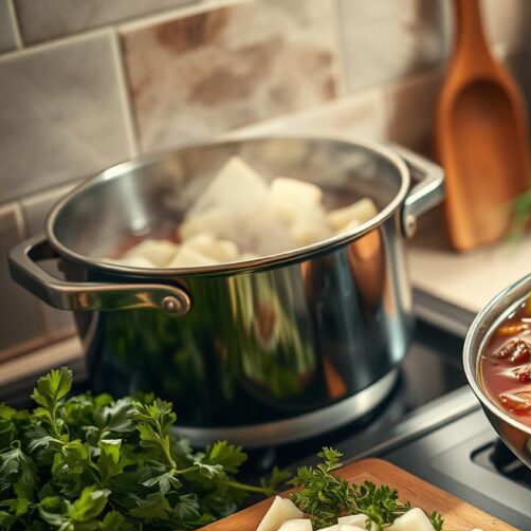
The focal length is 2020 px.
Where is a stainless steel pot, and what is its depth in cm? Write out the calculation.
Location: (240, 309)
Edge pixels: (19, 282), (406, 290)
Apparent span = sqrt((406 - 19)^2 + (290 - 282)^2) = 387 px
Actual span: about 25.6 cm
Depth = focal length * actual span / apparent span = 2020 * 25.6 / 387 = 133.6 cm
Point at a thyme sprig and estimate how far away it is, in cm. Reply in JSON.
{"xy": [380, 515], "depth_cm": 117.6}
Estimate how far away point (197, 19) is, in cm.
152.5
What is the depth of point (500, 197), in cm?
171.5
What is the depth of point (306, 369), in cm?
133.8
